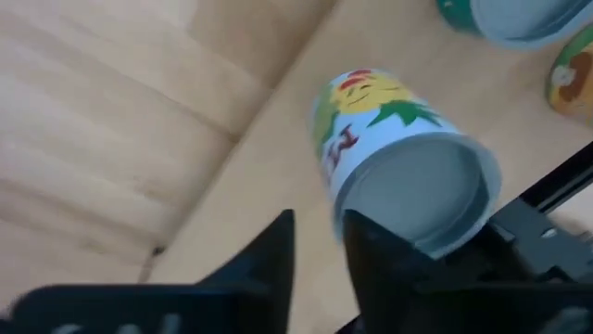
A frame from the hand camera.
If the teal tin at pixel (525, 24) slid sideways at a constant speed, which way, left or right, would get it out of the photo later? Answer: left
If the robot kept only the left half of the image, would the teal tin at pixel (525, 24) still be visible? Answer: no
